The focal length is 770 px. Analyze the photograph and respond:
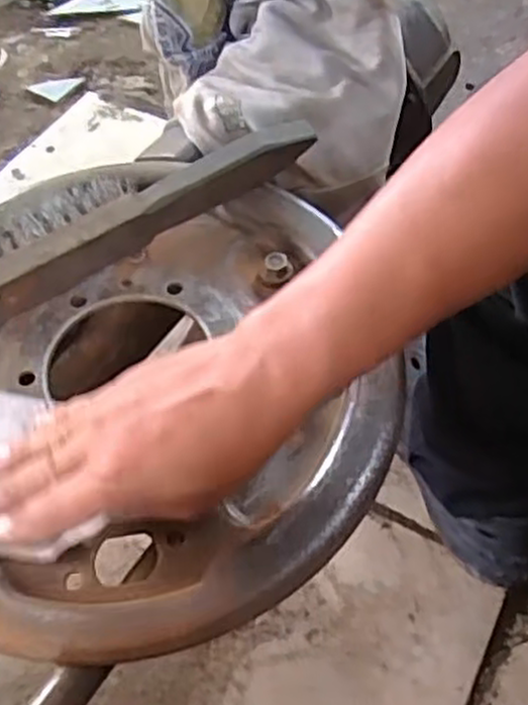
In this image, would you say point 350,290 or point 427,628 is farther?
point 427,628

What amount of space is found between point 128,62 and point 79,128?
160 millimetres

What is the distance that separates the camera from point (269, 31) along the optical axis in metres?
0.548

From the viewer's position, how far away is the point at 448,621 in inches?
27.31

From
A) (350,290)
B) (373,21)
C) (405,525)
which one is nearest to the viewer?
(350,290)

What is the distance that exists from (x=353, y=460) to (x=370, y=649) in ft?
1.214

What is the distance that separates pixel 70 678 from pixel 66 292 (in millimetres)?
213

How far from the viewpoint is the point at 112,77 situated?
1143 mm

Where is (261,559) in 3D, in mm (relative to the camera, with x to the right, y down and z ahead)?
(0, 97, 373)

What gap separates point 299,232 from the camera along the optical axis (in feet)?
1.567

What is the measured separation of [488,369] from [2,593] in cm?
32.9

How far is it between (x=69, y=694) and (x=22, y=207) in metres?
0.283

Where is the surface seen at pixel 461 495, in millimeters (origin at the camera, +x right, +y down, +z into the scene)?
(165, 118, 639)

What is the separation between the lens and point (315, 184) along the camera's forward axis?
0.557 meters

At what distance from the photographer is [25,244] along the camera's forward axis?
1.481ft

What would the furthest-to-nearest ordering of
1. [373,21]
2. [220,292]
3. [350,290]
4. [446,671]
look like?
1. [446,671]
2. [373,21]
3. [220,292]
4. [350,290]

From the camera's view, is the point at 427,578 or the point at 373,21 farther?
the point at 427,578

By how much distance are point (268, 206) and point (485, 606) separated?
42.8cm

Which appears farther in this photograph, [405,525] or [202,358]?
[405,525]

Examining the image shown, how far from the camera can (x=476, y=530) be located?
66.6 cm

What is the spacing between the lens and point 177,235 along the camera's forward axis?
0.488 metres

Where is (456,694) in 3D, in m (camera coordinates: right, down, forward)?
(0.164, 0.287, 0.661)

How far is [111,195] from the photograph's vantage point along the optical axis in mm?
465
